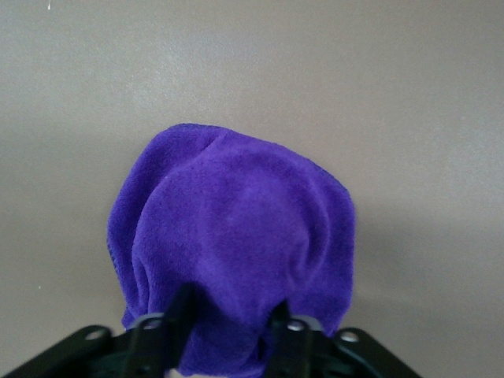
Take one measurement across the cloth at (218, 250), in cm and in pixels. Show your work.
Actual span ≈ 14.1 cm
Edge pixels: (108, 246), (352, 256)
Span in pixels = √((352 - 108)² + (256 - 246)²) = 244 px
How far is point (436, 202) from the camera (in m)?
0.18
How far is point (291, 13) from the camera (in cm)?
17.2
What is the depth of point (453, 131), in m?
0.17
